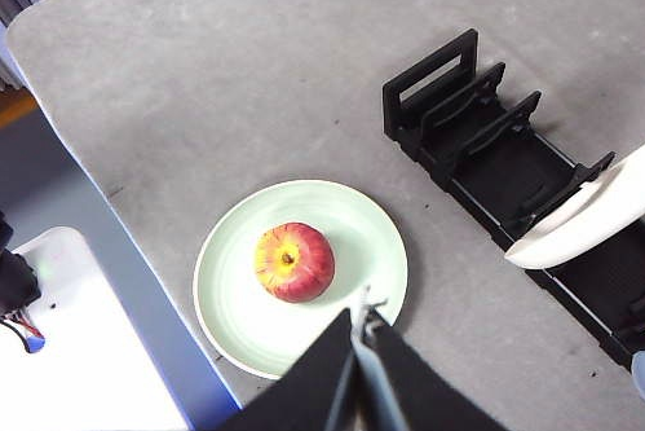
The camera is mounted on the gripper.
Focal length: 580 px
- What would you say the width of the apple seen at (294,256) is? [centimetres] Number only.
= 6.9
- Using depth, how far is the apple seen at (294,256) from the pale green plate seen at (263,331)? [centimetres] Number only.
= 8.3
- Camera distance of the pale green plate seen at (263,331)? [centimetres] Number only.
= 53.5
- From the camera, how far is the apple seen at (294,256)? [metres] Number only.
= 0.505
